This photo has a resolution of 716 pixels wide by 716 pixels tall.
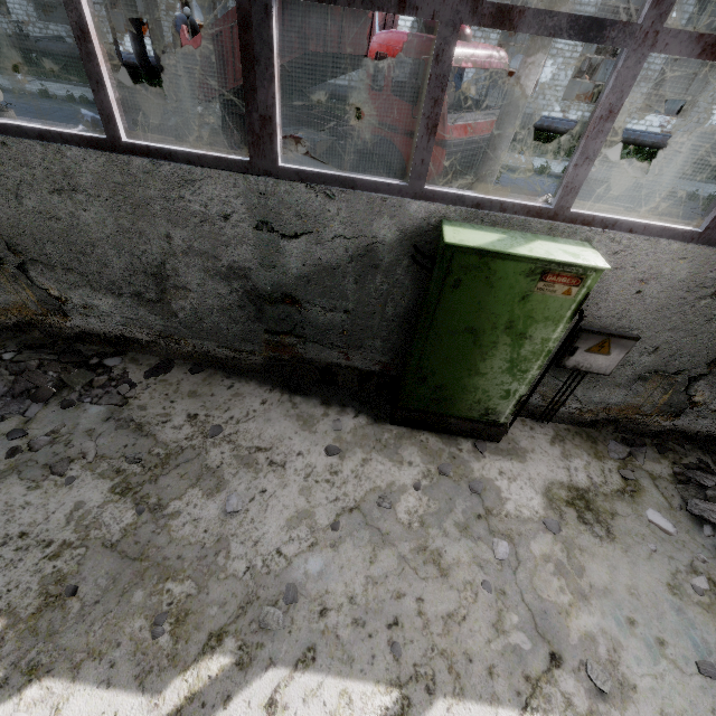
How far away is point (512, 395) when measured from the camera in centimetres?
402

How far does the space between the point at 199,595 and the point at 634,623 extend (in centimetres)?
391

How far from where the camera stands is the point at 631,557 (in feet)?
12.1

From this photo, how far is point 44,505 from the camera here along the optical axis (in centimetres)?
346

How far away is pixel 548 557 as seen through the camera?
3.61m

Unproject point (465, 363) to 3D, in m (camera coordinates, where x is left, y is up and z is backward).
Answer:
(-1.14, -0.05, -3.79)

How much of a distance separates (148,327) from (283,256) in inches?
88.9

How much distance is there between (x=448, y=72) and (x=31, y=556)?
206 inches

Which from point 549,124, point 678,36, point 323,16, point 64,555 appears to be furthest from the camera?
point 549,124

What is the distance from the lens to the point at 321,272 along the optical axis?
12.5ft

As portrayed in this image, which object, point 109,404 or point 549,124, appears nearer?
point 109,404

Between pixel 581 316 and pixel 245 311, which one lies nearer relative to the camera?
pixel 581 316

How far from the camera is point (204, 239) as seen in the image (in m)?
3.72

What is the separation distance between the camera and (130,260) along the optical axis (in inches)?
157

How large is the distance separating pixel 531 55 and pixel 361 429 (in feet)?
24.4

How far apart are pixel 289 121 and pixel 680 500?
40.2 ft

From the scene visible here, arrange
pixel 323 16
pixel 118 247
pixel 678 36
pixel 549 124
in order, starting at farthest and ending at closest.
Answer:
pixel 549 124, pixel 323 16, pixel 118 247, pixel 678 36

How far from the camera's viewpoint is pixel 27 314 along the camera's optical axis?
4781 mm

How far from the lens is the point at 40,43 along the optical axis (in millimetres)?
18641

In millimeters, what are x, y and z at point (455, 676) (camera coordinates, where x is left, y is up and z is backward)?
(-782, -2544, -2861)

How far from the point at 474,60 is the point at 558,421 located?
716 centimetres

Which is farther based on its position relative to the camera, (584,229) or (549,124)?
(549,124)

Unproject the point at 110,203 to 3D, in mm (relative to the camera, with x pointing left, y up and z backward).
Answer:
(2475, 1548, -3576)
